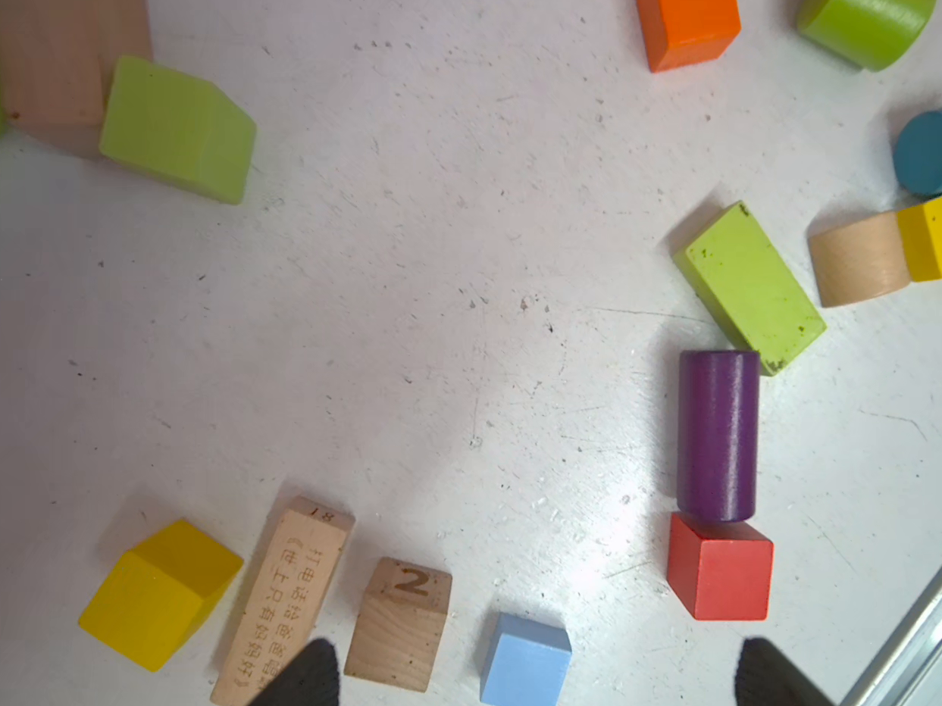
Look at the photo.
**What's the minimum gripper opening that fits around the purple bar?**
0.027 meters wide.

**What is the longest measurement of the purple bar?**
Around 0.059 meters long.

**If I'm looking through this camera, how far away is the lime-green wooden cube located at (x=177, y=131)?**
The lime-green wooden cube located at (x=177, y=131) sits about 0.157 meters away.

